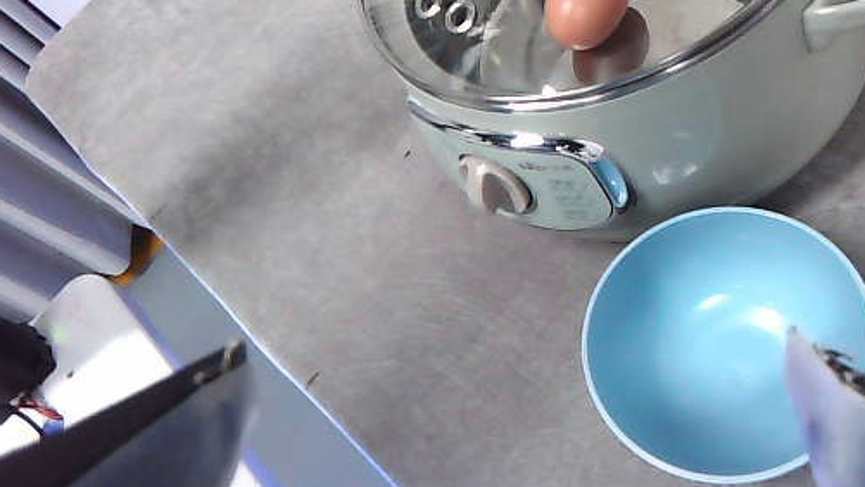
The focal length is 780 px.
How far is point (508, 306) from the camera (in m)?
0.43
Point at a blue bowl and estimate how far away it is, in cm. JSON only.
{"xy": [693, 309], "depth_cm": 37.4}
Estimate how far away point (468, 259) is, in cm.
45.9
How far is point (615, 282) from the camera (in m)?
0.36
